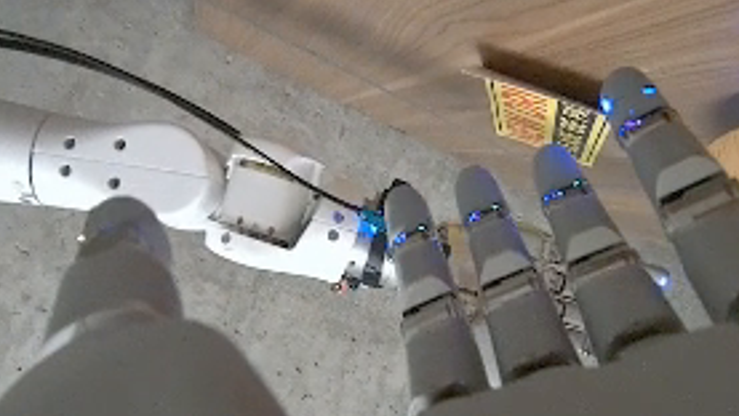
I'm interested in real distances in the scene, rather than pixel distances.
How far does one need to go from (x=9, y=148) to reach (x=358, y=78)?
1.247ft

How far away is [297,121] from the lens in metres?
0.936

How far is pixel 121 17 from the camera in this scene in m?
0.867

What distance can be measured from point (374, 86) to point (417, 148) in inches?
12.15

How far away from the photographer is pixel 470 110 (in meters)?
0.600

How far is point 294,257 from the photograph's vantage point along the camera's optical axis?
0.438 metres

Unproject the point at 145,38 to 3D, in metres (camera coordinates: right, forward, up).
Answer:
(-0.325, 0.876, 0.226)

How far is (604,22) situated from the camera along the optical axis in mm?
297

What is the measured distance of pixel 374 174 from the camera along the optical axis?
3.190 ft

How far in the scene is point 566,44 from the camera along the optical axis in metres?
0.343

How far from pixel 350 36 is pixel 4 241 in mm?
599

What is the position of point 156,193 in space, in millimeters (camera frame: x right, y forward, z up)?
(-142, 400, 9)

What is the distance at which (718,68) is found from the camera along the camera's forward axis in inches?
11.44

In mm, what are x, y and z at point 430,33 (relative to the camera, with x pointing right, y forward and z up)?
(45, 427, 115)

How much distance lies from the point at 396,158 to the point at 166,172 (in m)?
0.605

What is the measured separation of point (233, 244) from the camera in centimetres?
43.3
